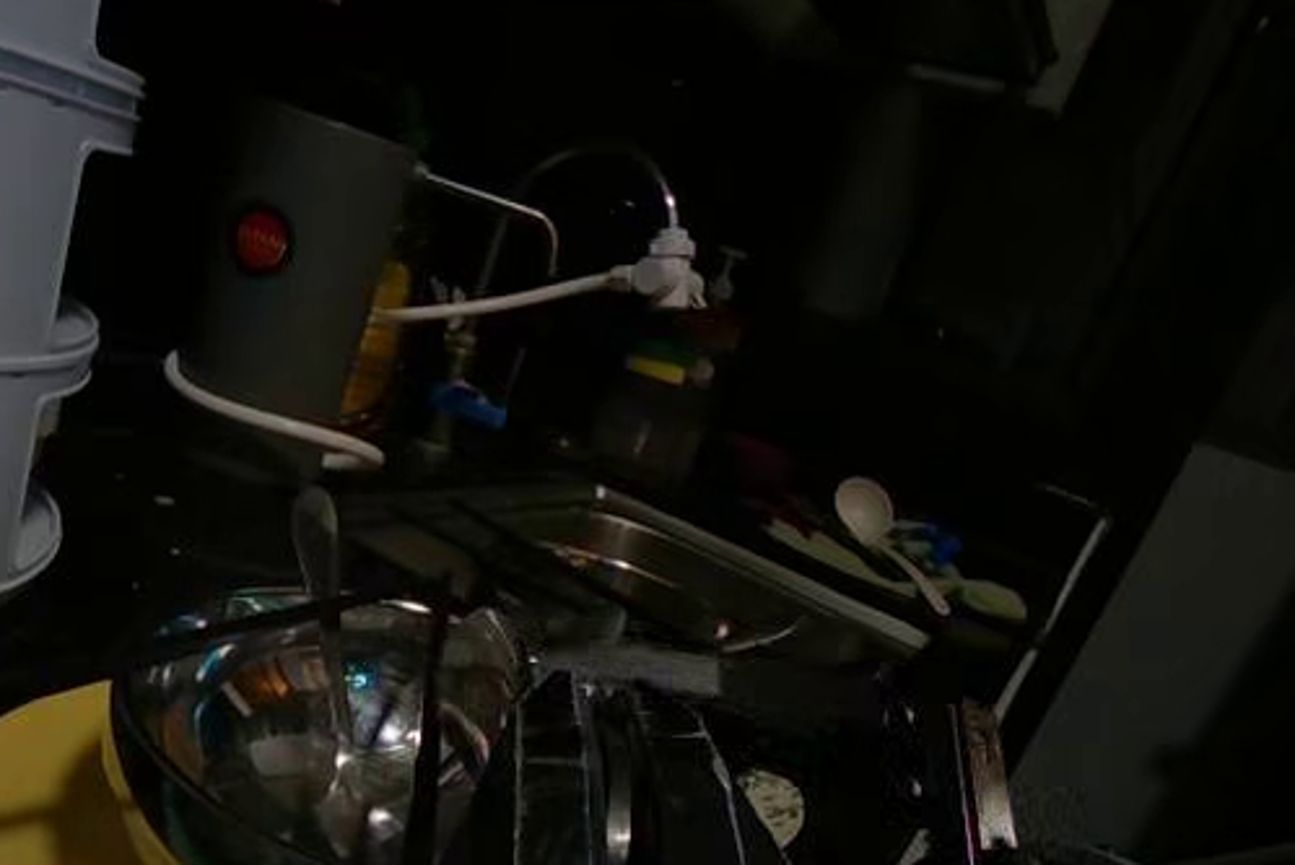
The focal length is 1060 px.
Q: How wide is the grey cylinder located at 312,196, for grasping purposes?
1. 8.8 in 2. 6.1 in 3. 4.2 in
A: 3
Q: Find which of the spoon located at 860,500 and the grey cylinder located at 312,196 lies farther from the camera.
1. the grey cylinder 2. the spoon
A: 2
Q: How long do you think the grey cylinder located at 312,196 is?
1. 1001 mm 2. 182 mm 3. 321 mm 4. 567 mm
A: 2
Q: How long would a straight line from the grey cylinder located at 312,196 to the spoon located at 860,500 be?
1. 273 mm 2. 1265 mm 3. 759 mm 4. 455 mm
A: 3
